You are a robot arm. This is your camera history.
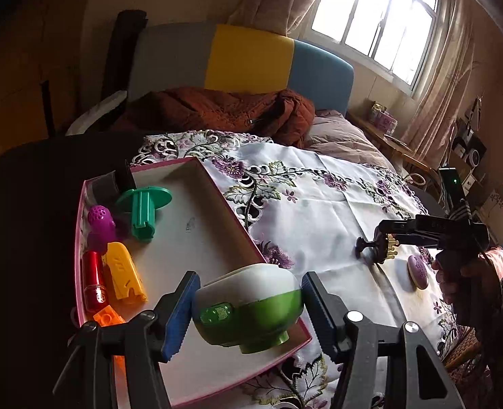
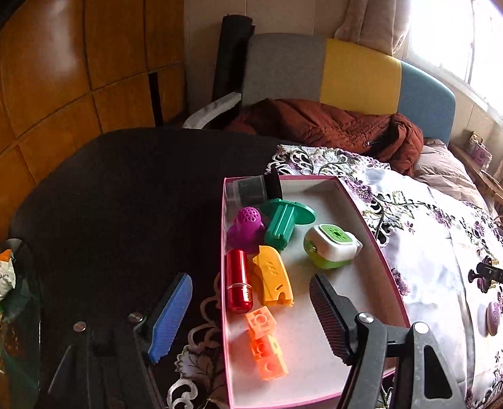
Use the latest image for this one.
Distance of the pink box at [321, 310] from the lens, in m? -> 0.088 m or so.
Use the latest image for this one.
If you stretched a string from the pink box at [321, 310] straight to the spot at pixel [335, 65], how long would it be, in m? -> Roughly 1.015 m.
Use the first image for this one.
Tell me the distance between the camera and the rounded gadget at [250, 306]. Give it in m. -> 0.078 m, roughly.
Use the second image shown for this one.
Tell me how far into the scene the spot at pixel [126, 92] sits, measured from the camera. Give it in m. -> About 0.777 m.
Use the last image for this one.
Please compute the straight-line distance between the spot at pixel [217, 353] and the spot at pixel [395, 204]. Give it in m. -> About 0.385 m.
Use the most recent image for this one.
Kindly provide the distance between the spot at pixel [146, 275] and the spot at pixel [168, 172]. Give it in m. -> My estimate is 0.229 m.
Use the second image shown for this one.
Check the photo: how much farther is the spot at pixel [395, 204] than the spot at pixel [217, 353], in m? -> It's 0.175 m farther away.
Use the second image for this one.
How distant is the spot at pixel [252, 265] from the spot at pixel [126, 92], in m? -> Around 1.035 m, point to point.
